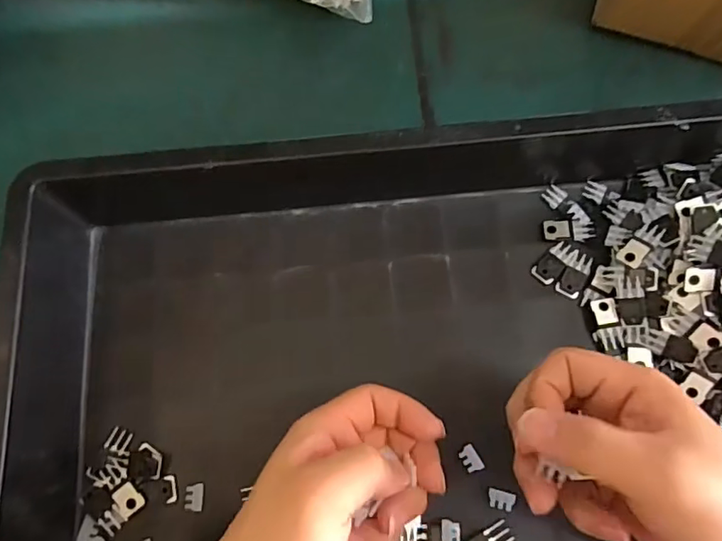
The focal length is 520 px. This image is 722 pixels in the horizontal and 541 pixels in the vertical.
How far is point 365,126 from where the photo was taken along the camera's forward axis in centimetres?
43.1

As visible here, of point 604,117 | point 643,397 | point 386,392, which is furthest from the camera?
point 604,117

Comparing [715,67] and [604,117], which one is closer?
[604,117]

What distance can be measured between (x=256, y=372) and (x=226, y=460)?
0.060 m

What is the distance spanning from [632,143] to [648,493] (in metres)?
0.266

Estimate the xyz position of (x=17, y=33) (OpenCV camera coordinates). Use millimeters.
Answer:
(-305, -210, 464)

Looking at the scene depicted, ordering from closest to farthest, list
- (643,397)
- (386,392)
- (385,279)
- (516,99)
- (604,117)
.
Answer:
(643,397) < (386,392) < (604,117) < (385,279) < (516,99)

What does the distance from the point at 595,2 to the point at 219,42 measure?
1.056 feet

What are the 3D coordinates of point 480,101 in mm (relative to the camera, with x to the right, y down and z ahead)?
(95, -135, 417)

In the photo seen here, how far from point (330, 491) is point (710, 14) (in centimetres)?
42.9

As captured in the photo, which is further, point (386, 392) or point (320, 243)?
point (320, 243)

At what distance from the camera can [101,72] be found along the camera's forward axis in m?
0.451

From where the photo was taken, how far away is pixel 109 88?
0.447 m

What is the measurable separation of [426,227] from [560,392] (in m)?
0.161

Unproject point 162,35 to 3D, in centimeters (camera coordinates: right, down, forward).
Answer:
(-17.5, -20.7, 46.1)

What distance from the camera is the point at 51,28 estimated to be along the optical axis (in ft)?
1.535

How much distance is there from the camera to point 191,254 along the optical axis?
14.79 inches

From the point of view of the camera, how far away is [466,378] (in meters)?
0.351

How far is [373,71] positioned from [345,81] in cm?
2.5

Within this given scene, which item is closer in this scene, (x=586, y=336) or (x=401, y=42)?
(x=586, y=336)

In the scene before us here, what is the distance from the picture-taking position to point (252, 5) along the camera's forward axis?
0.465 m

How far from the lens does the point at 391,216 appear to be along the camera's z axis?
1.257 feet

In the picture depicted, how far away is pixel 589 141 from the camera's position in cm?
39.2
